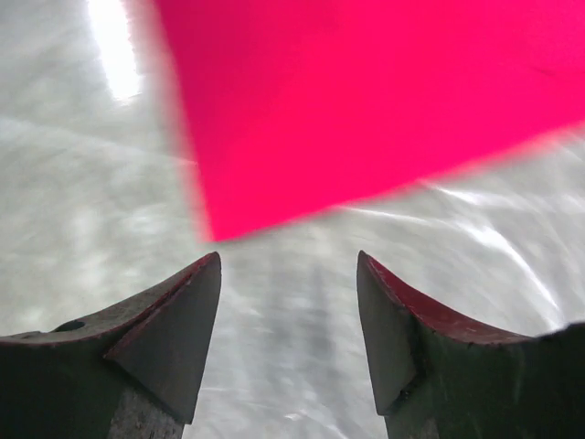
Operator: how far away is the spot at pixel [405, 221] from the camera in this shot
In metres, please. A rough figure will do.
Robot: ~0.24 m.
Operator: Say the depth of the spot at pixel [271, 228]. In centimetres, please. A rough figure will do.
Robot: ~23 cm.
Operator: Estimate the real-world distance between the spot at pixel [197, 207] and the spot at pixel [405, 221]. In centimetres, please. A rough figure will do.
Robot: ~13 cm.
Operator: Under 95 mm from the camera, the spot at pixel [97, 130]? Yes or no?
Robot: No.
